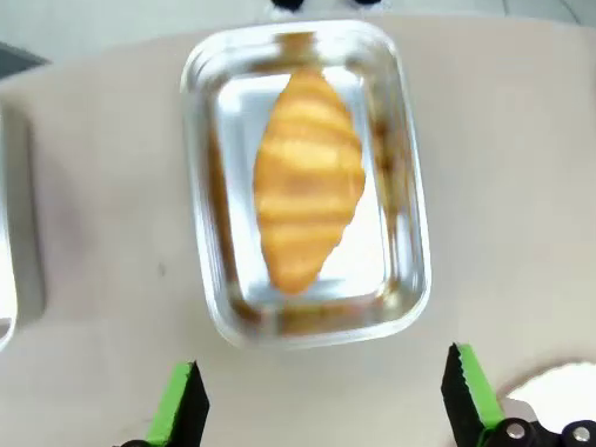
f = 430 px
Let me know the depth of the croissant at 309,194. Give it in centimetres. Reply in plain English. From where the picture was taken, the croissant at 309,194 is about 24.2 cm away.
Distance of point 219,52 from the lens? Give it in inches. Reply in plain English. From where the picture was taken, point 219,52 is about 9.4 in away.
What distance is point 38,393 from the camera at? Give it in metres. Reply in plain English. Point 38,393 lies at roughly 0.279 m from the camera.
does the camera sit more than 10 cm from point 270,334 yep
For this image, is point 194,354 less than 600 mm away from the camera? yep
